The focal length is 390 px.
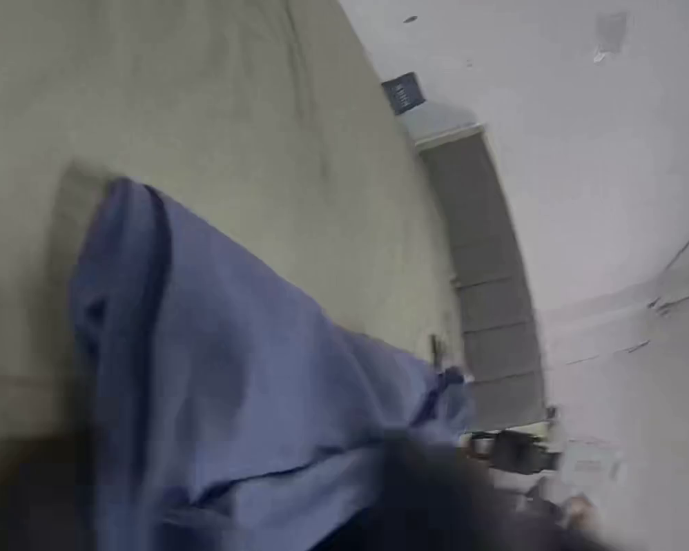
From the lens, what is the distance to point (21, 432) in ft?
0.254

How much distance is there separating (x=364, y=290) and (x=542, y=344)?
1025mm

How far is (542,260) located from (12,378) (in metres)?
3.212

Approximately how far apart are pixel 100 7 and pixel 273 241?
0.172 metres

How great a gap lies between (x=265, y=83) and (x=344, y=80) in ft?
1.143

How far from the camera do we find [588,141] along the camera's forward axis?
1.737 meters

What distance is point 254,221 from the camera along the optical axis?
0.231 meters

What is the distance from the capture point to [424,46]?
3.991 ft

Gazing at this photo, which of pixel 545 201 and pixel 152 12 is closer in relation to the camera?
pixel 152 12

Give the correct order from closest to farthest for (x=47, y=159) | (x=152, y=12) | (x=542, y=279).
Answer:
1. (x=47, y=159)
2. (x=152, y=12)
3. (x=542, y=279)

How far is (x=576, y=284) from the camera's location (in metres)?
2.949

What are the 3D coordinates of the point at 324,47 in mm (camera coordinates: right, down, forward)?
(-15, -347, 538)

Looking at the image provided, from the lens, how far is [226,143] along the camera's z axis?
0.711 ft

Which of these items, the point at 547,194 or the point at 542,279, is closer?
the point at 547,194

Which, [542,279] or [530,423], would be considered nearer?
[530,423]

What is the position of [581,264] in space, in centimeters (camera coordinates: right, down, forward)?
(183.5, -7.4, 271.3)

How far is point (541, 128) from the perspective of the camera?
1649 mm

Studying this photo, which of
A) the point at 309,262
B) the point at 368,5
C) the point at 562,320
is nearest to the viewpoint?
the point at 309,262

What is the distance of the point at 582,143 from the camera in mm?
1750

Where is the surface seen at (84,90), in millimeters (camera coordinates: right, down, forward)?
(-99, -75, 119)

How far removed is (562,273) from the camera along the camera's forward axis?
2.839 metres

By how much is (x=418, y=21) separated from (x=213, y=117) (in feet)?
3.993

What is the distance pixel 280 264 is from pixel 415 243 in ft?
2.038
